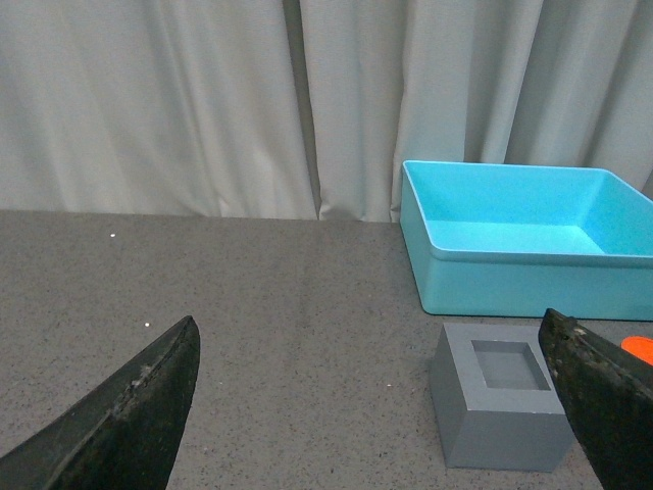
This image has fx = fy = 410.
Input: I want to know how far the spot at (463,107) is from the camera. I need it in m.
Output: About 0.569 m.
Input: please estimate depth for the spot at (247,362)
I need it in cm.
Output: About 42.2 cm.
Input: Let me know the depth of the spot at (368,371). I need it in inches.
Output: About 16.5 in.
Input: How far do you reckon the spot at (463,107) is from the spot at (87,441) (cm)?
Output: About 60.3 cm.
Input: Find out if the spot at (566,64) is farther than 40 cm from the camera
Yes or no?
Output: Yes.
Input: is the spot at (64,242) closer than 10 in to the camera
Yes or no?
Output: No.
